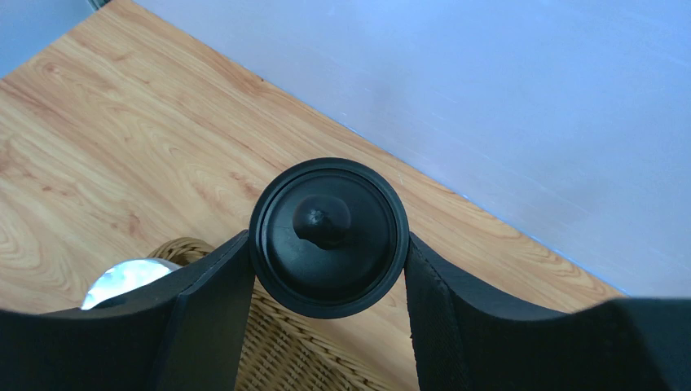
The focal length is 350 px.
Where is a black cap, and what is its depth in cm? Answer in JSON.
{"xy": [329, 235], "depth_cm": 10.5}
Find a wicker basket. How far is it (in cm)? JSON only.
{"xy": [291, 360], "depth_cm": 33.0}
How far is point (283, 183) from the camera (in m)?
0.137
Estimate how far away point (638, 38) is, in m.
0.191
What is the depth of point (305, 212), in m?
0.098
